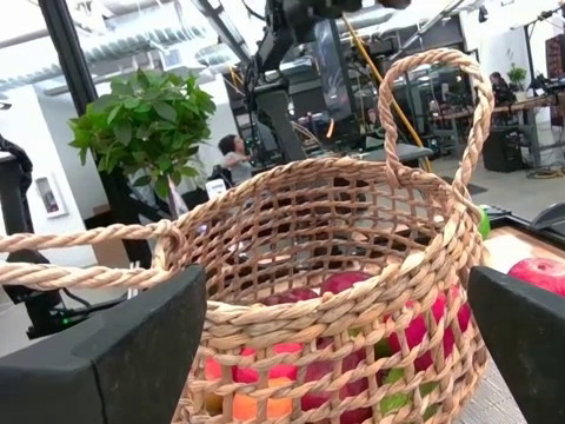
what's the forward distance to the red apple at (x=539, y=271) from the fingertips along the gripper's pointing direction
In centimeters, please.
25.8 centimeters.
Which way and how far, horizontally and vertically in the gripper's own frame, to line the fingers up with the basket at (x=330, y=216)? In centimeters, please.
1.5 centimeters right; 11.2 centimeters down.
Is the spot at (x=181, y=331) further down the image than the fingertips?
Yes.
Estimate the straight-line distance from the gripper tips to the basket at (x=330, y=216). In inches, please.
14.4 inches.
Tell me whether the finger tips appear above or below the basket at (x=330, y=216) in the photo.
Below.
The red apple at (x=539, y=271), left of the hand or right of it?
Right.
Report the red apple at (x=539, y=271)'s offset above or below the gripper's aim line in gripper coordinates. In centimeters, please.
14.1 centimeters down.
